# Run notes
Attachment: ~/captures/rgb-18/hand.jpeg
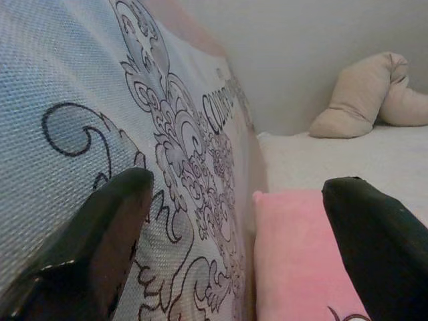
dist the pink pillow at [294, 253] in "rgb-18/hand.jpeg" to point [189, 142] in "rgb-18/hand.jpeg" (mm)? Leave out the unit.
170
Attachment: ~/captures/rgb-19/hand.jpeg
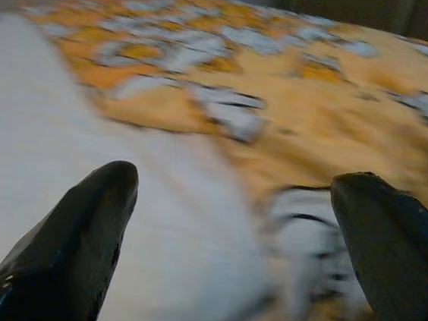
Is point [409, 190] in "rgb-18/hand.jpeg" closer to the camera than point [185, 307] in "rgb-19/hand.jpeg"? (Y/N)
N
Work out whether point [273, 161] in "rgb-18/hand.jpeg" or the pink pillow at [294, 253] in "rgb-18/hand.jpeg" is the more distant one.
point [273, 161] in "rgb-18/hand.jpeg"
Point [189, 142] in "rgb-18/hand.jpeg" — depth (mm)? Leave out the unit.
244
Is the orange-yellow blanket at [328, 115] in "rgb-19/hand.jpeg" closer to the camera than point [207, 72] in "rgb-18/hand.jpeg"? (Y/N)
Y
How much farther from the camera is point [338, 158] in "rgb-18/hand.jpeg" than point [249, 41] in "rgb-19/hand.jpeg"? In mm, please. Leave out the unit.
127
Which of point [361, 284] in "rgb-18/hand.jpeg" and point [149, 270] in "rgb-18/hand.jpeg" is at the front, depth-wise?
point [361, 284] in "rgb-18/hand.jpeg"
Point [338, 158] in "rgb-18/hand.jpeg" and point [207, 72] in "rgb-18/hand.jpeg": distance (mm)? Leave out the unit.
579
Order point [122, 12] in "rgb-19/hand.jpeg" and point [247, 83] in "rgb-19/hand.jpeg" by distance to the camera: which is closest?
point [247, 83] in "rgb-19/hand.jpeg"
